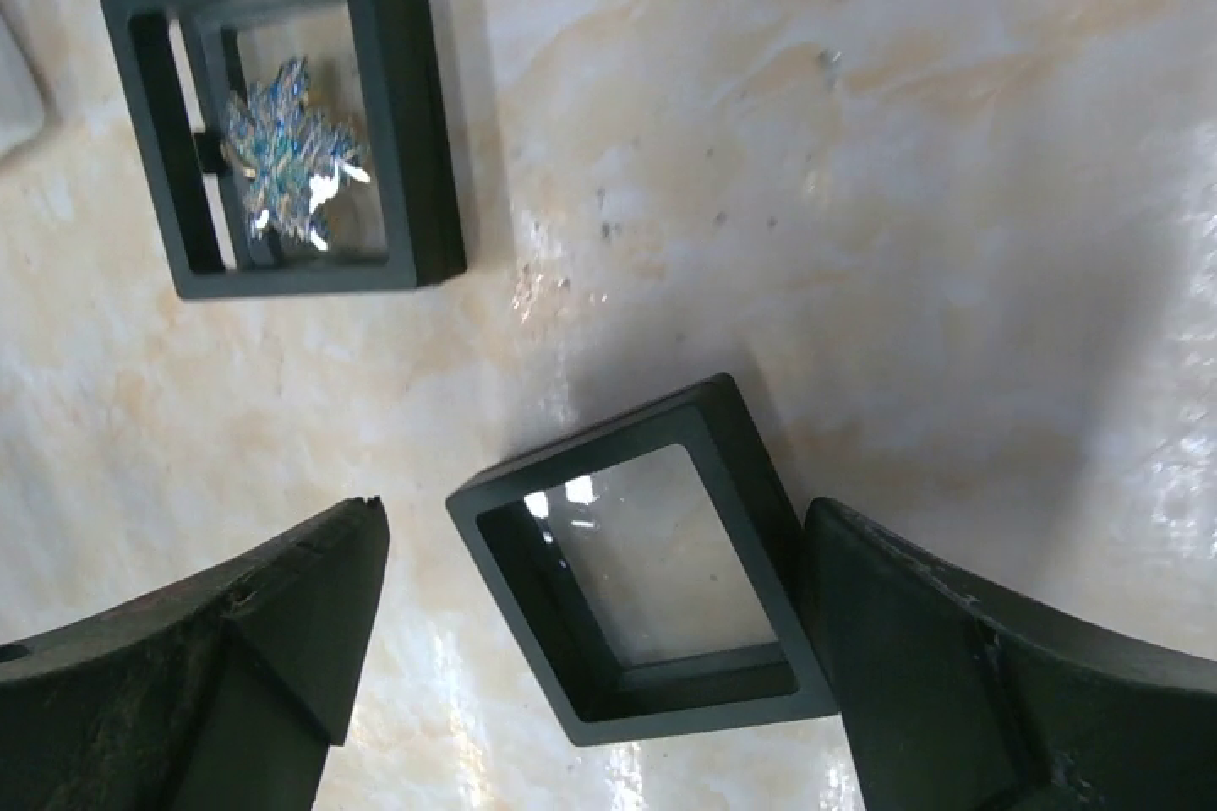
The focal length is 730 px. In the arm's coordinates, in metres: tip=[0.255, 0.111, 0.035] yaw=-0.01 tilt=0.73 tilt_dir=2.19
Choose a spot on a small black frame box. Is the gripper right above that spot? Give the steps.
Small black frame box: pixel (406, 152)
Going straight down, the gripper lands at: (638, 472)
Gap right in the picture ≈ -0.045 m
Gap up in the picture ≈ 0.070 m
Picture right, in the arm's axes = (cos(yaw), sin(yaw)) = (cos(-0.01), sin(-0.01)) = (1.000, -0.010)
Picture up, in the arm's axes = (-sin(yaw), cos(yaw)) = (0.010, 1.000)
Move = gap right × picture right + gap up × picture up = -0.045 × (1.000, -0.010) + 0.070 × (0.010, 1.000) = (-0.044, 0.070) m
Target = tip + move = (0.255, 0.111) + (-0.044, 0.070) = (0.211, 0.181) m
Distance to move = √((-0.044)² + 0.070²) = 0.083 m
Lined up (within 0.02 m)? 0.083 ≥ 0.02, so no
